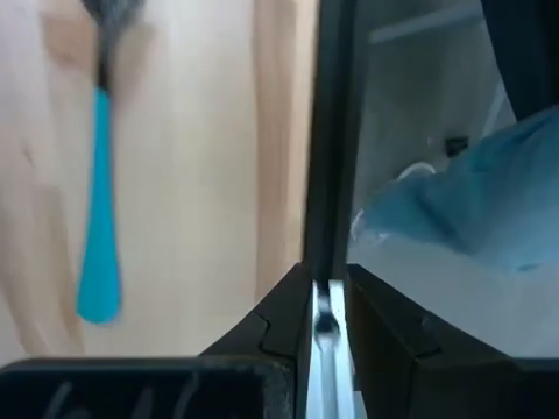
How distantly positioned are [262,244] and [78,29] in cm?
10.6

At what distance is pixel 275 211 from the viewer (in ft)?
0.528

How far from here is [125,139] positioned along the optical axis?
14.9cm

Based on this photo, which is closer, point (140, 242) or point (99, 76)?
point (99, 76)

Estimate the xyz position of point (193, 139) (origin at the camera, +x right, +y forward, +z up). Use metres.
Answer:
(-0.034, 0.151, 0.028)

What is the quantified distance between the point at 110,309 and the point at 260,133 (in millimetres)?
103

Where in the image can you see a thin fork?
(324, 332)

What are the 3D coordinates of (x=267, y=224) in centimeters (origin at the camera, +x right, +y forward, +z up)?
(-0.5, 16.3, -0.6)

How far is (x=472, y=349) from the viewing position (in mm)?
59

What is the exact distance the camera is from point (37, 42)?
0.136 m

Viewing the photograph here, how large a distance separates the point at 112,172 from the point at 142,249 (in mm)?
35

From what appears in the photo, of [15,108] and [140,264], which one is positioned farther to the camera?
[140,264]

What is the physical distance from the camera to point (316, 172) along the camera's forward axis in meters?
0.151

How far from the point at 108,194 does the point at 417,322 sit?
0.131m

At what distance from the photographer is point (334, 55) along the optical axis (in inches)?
5.43

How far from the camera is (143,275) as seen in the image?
0.167 m

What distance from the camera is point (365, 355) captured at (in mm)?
83
